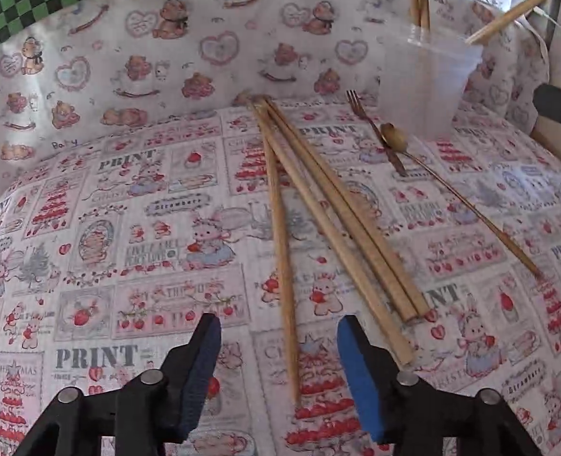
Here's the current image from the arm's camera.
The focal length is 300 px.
What's the depth to the spot at (136, 297)?
Options: 142 millimetres | 292 millimetres | 203 millimetres | 418 millimetres
142 millimetres
What's the depth to the spot at (241, 266)?
Options: 993 millimetres | 289 millimetres | 536 millimetres | 156 millimetres
156 millimetres
What's the depth to the spot at (274, 128)?
Options: 139 millimetres | 243 millimetres | 425 millimetres | 80 millimetres
243 millimetres
What's the depth to the spot at (309, 177)?
Options: 117 millimetres | 604 millimetres | 203 millimetres | 350 millimetres
203 millimetres
What's the depth to the spot at (62, 327)?
Options: 126 millimetres | 45 millimetres | 27 millimetres | 75 millimetres
126 millimetres
What's the depth to the spot at (220, 393)?
Options: 71 millimetres | 112 millimetres
112 millimetres
